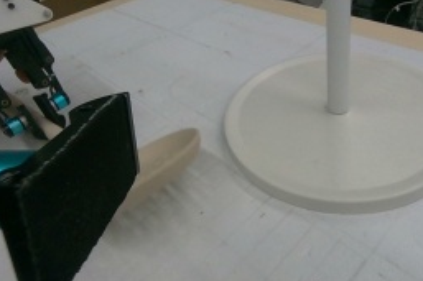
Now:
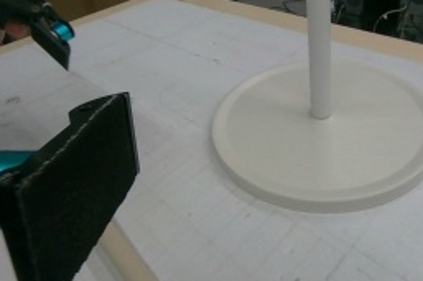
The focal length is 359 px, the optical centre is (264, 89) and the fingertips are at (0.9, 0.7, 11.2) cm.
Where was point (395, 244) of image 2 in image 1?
[419, 248]
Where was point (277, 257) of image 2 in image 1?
[294, 260]
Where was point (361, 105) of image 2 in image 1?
[380, 101]
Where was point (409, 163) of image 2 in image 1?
out of view
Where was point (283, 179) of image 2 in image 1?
[300, 178]
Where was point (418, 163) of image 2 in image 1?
out of view
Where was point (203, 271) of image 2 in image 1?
[216, 274]
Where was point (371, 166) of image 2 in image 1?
[392, 165]
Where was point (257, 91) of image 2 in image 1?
[271, 84]
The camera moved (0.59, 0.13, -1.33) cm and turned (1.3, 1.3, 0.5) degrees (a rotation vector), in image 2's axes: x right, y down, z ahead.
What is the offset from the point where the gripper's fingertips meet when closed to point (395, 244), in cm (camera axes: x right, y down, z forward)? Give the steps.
Same point in image 1: (419, 248)
Lens distortion: small
With the camera's turn undone = (419, 248) rotated by (-1.3, -1.3, -0.5) degrees = (412, 255)
Disparity in x = 412 - 395 = 17 px
Pixels from centre = 412 - 264 = 148 px
Depth = (focal length * move right - pixels from centre * move ahead) / disparity = (359 * 0.59 - 148 * (-1.33)) / 17 = (211.81 - (-196.84)) / 17 = 408.65 / 17 = 24.0 cm
Right of the camera = (x - centre x) * depth / focal length = (395 - 264) * 24.0 / 359 = 8.8 cm
Down from the camera = (y - centre y) * depth / focal length = (244 - 89) * 24.0 / 359 = 10.4 cm
From the fingertips = (right, down, depth) - fingertips = (8.8, 10.4, 24.0) - (0.9, 0.7, 11.2) = (7.9, 9.7, 12.8) cm
Between the fingers? no
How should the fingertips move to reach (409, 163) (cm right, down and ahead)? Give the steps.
Same point in image 1: out of view, so can't triangulate
Estimated depth ≈ 27.2 cm
Right of the camera = (x - centre x) * depth / focal length = (409 - 264) * 27.2 / 359 = 11.0 cm
Down from the camera = (y - centre y) * depth / focal length = (163 - 89) * 27.2 / 359 = 5.6 cm
From the fingertips = (right, down, depth) - fingertips = (11.0, 5.6, 27.2) - (0.9, 0.7, 11.2) = (10.1, 4.9, 16.0) cm
Between the fingers? no
